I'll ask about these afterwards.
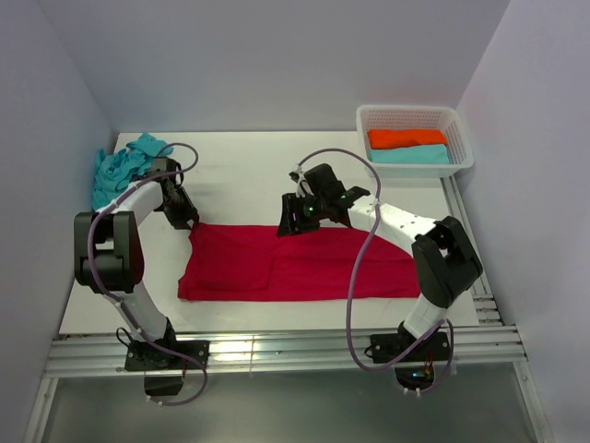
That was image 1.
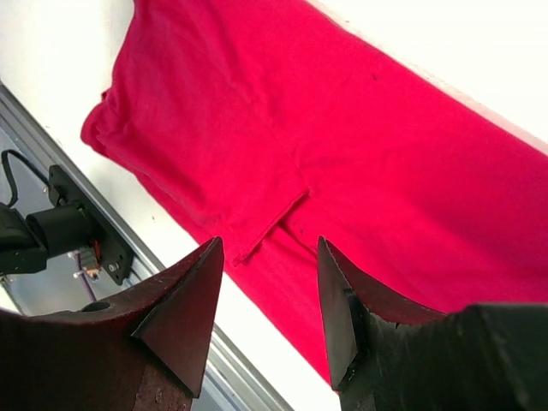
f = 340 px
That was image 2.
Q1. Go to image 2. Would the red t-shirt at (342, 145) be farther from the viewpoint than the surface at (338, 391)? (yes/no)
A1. yes

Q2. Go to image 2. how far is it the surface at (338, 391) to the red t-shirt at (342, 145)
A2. 0.160m

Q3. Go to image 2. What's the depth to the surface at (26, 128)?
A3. 0.522m

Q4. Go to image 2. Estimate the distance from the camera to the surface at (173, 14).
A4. 0.280m

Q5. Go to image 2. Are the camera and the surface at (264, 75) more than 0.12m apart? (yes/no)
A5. yes

